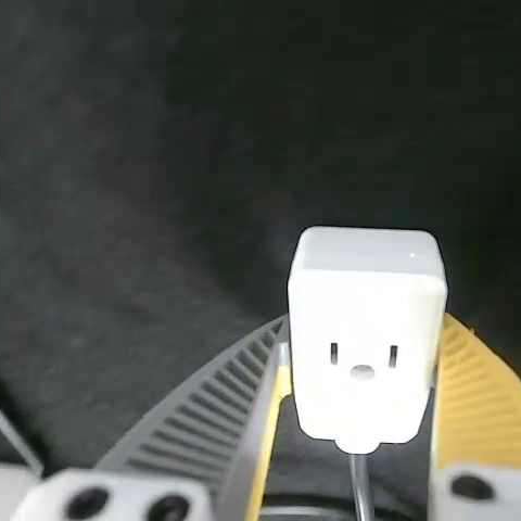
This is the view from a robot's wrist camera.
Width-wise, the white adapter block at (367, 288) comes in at 3 centimeters.
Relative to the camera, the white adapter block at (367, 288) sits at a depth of 9 centimeters.
